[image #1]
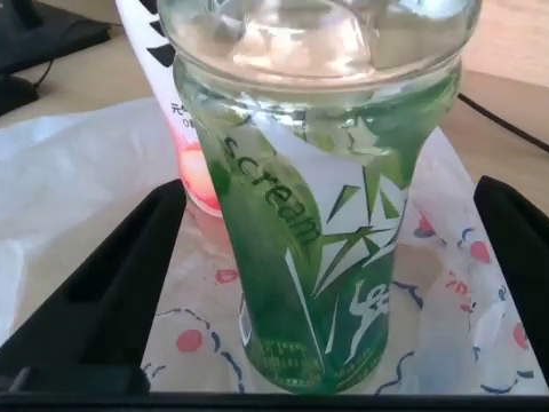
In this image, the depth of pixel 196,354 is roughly 0.16m.
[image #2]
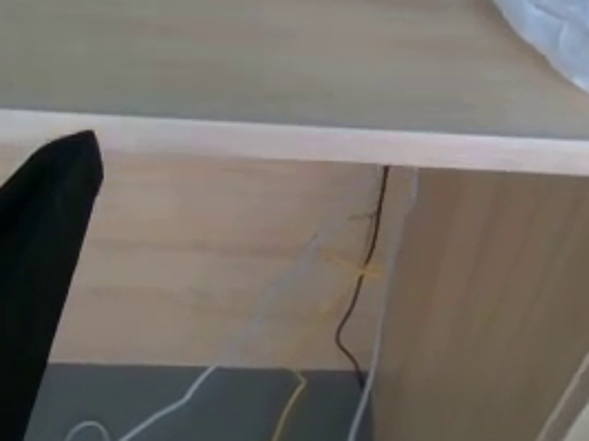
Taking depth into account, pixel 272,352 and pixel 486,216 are 0.62m apart.
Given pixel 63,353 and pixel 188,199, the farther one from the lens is pixel 63,353.
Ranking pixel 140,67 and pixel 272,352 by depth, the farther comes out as pixel 272,352.
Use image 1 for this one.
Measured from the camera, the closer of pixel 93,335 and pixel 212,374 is pixel 93,335.
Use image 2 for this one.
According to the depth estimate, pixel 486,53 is 0.33m from the camera.
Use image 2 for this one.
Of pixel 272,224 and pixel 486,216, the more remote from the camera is pixel 272,224.
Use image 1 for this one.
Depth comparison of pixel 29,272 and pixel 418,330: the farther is pixel 29,272.
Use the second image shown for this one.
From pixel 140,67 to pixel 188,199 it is 0.62m.
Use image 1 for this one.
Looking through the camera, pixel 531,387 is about 0.13m away.
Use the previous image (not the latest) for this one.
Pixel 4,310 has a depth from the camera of 0.18m.
